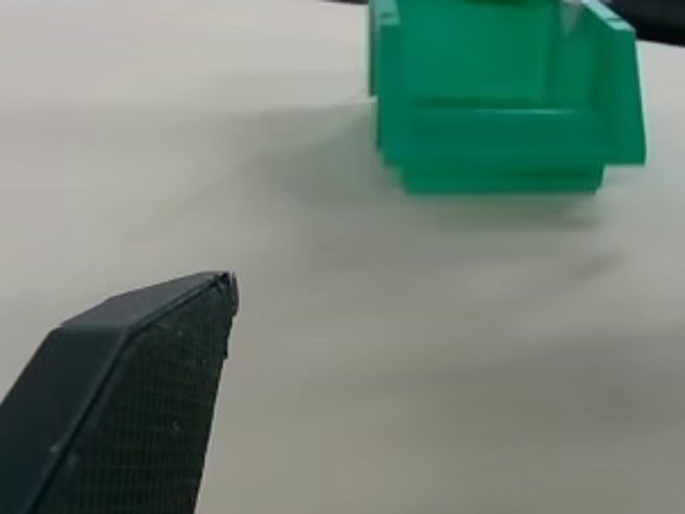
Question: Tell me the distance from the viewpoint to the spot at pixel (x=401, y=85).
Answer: 14.9 in

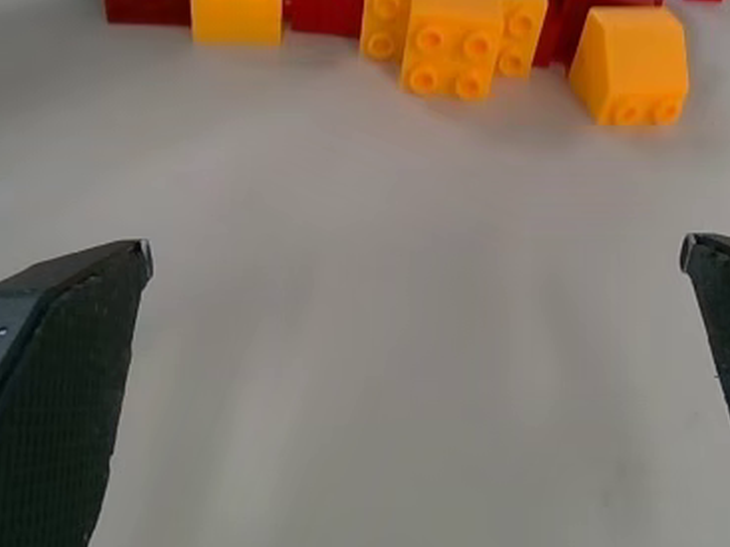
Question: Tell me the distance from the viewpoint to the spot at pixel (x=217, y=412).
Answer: 6.7 in

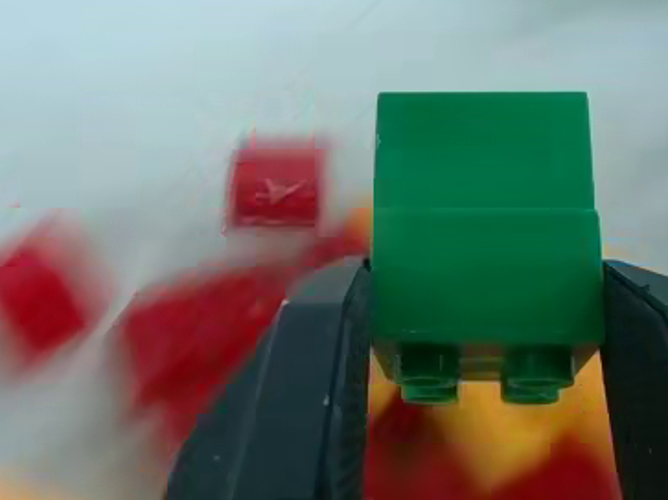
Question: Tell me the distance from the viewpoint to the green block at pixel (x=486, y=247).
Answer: 3.8 in

